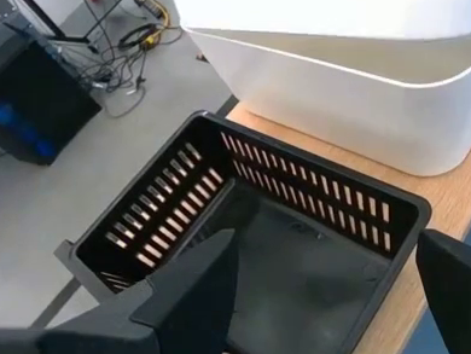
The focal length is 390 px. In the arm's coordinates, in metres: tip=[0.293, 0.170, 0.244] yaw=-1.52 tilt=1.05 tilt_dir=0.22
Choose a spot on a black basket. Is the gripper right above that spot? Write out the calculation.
Black basket: pixel (327, 224)
Where the gripper would land: (375, 351)
Offset right in the image ≈ -0.017 m
Offset up in the image ≈ 0.066 m
Image right, in the arm's axes = (cos(yaw), sin(yaw)) = (cos(-1.52), sin(-1.52)) = (0.051, -0.999)
Image up, in the arm's axes = (-sin(yaw), cos(yaw)) = (0.999, 0.051)
Move = offset right * image right + offset up * image up = -0.017 * (0.051, -0.999) + 0.066 * (0.999, 0.051) = (0.065, 0.020) m
Target = tip + move = (0.293, 0.170) + (0.065, 0.020) = (0.358, 0.190) m
Distance to move = sqrt(0.065^2 + 0.020^2) = 0.068 m
Lined up (within 0.02 m)? 0.068 >= 0.02, so no
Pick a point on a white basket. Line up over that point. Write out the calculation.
White basket: pixel (397, 99)
Where the gripper would land: (375, 351)
Offset right in the image ≈ 0.030 m
Offset up in the image ≈ 0.080 m
Image right, in the arm's axes = (cos(yaw), sin(yaw)) = (cos(-1.52), sin(-1.52)) = (0.051, -0.999)
Image up, in the arm's axes = (-sin(yaw), cos(yaw)) = (0.999, 0.051)
Move = offset right * image right + offset up * image up = 0.030 * (0.051, -0.999) + 0.080 * (0.999, 0.051) = (0.081, -0.026) m
Target = tip + move = (0.293, 0.170) + (0.081, -0.026) = (0.374, 0.144) m
Distance to move = sqrt(0.081^2 + (-0.026)^2) = 0.085 m
Lined up before the move (within 0.02 m)? 0.085 >= 0.02, so no
